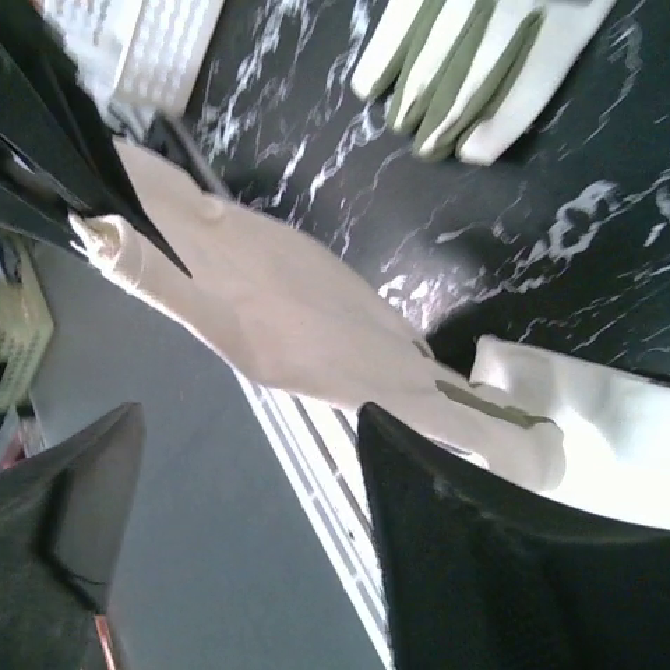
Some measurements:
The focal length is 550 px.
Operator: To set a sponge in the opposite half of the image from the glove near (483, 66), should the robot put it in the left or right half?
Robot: left
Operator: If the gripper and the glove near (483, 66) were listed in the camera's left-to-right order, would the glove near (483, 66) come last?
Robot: yes
